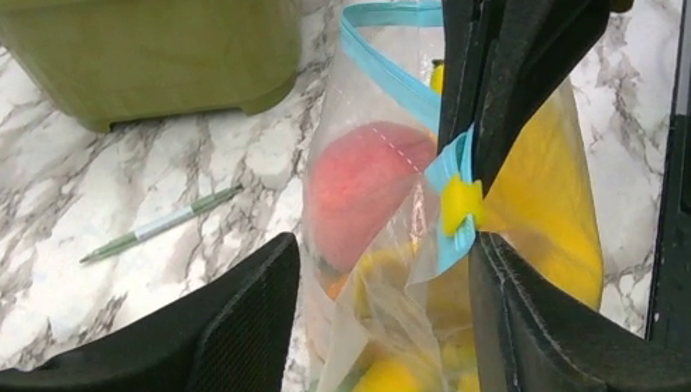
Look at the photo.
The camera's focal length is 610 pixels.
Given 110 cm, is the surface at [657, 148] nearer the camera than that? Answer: Yes.
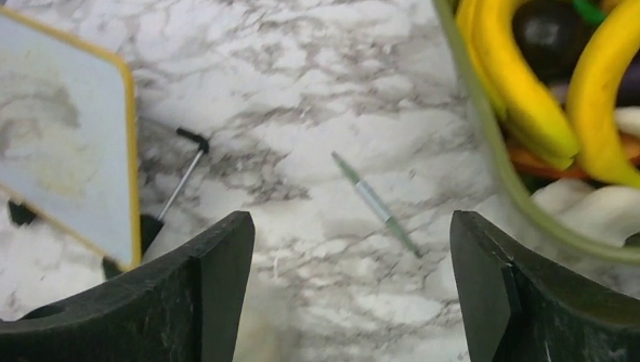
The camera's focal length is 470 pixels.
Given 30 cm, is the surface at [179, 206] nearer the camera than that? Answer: No.
